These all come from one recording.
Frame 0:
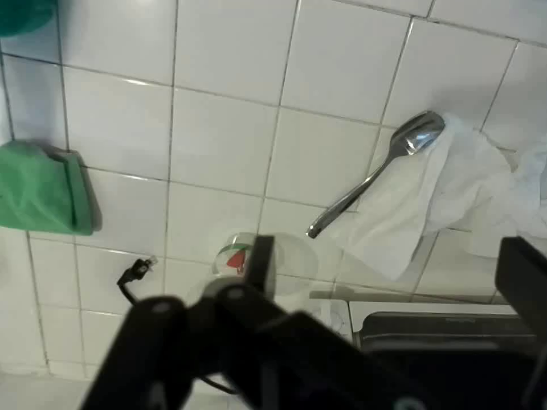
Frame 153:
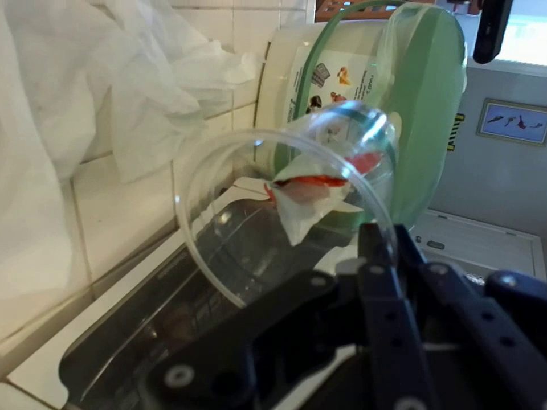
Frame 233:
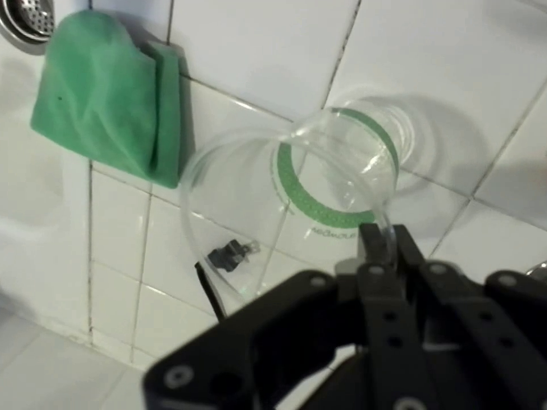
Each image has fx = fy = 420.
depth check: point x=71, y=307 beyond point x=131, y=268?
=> yes
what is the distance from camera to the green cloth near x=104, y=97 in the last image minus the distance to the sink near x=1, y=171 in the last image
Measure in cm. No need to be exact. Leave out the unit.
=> -12
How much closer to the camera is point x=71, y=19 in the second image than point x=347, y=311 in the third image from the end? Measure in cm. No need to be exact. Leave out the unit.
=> 23
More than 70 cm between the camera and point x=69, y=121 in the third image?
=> no
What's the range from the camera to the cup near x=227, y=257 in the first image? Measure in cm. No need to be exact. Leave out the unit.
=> 50
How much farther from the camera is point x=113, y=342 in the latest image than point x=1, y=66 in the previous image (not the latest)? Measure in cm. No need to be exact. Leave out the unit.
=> 24
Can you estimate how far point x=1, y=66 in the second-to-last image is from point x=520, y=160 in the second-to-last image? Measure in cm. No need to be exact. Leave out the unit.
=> 537
